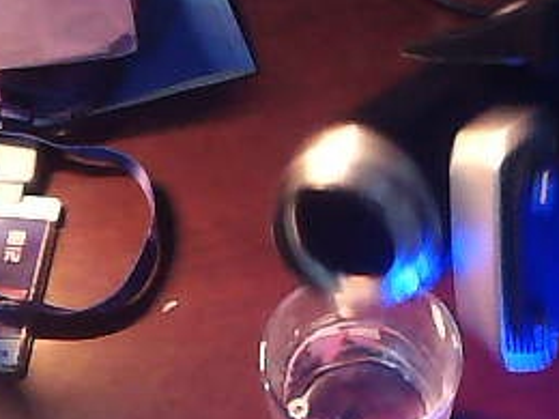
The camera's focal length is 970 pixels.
Query: Find the distance between the black thermos @ <366, 205> and the surface at <166, 316>. A rough figure will do. Reply in plain English.
Result: About 22 centimeters.
Query: In the actual world, the surface at <207, 239> is how far from the surface at <362, 16>? A rough figure will do. Reply in plain English.
Result: Straight line: 18 centimeters.
Query: I want to know how far the surface at <166, 162> is from the surface at <375, 220>. A rough figure will do. Reply in plain English.
Result: 27 centimeters
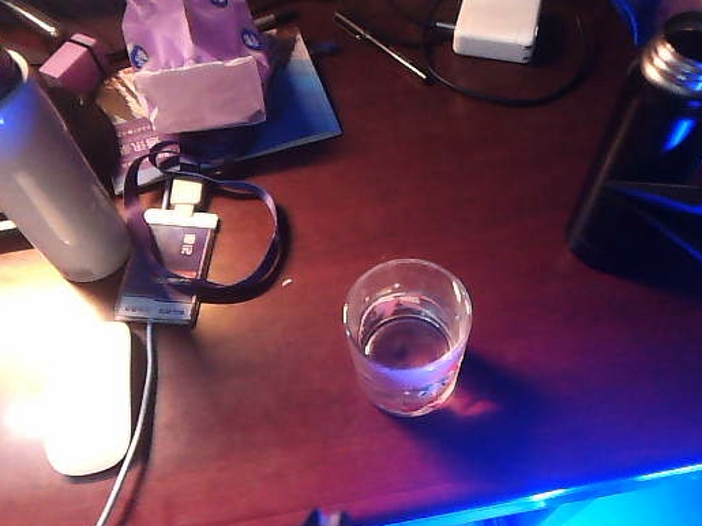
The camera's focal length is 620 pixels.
Query: Find the distance between the crumpled purple bag @ <198, 48> and the lanyard card @ <169, 262>. A rough figure will do. Reply in plain English.
Result: About 18 centimeters.
Query: In the actual world, the white power adapter @ <494, 22> is how far from the white computer mouse @ <87, 404>? A rough figure will do. Reply in plain English.
Result: Straight line: 49 centimeters.
Query: I want to know how far the surface at <8, 466> is from the surface at <45, 484>. A rough figure will do. Reply in plain English.
Result: 3 centimeters
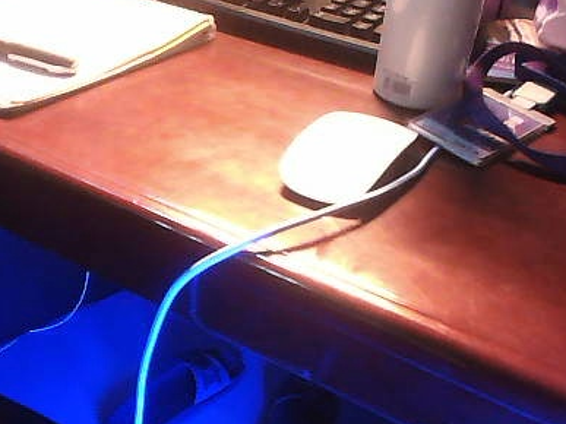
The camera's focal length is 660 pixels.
Query: Find the distance between the notepad @ <15, 24> and the surface at <323, 59>. A rough figure will do. Reply in plain English.
Result: About 24 centimeters.
Query: In the actual world, the surface at <370, 65> is how far from the surface at <265, 173>? A rough figure will do. Reply in plain English.
Result: Straight line: 20 centimeters.
Query: I want to know how far the surface at <127, 5> is from the surface at <70, 383>. A rough figure will do. Reply in plain English.
Result: 96 centimeters
